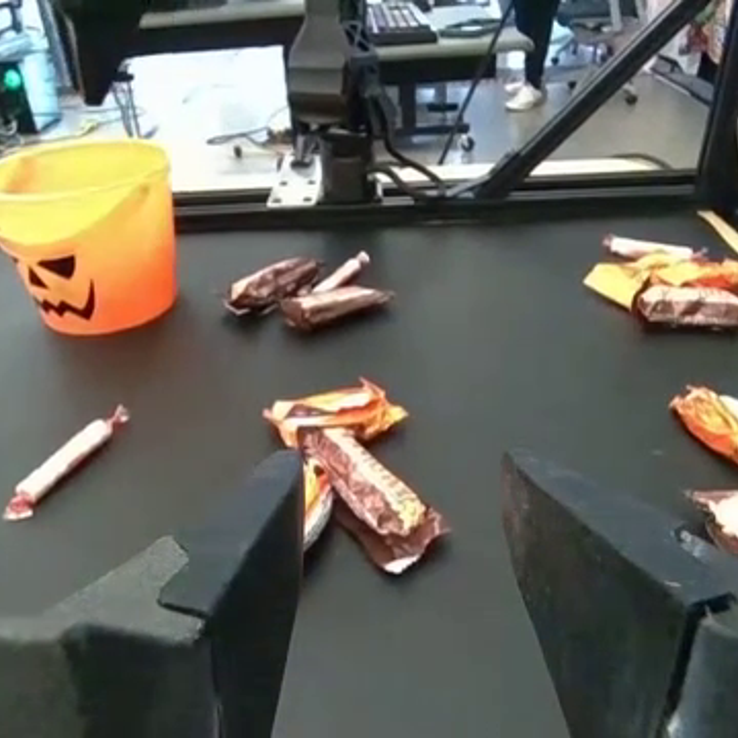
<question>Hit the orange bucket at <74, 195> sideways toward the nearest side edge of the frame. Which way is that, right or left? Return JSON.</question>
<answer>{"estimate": "left"}</answer>
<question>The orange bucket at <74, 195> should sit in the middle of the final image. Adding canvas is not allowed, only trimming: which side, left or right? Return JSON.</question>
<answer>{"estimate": "right"}</answer>
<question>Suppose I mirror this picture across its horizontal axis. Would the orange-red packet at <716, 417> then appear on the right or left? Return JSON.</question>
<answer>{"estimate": "right"}</answer>
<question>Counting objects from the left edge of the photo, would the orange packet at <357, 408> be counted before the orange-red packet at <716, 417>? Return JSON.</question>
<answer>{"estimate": "yes"}</answer>
